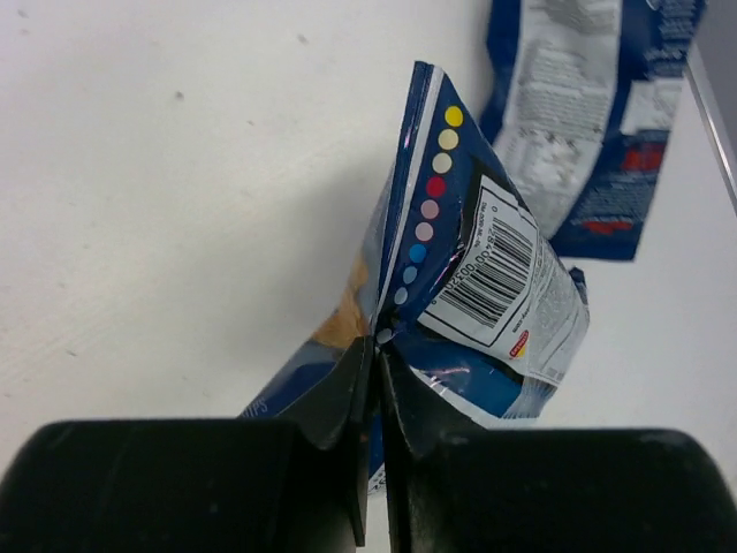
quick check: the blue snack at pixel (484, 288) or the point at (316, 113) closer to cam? blue snack at pixel (484, 288)
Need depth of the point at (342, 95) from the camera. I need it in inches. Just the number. 10.4
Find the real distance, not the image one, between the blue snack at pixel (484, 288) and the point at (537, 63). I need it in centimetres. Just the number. 14.7
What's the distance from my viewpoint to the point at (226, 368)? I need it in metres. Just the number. 0.281
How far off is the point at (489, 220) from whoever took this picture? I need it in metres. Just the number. 0.155
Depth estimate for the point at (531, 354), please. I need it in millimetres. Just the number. 191
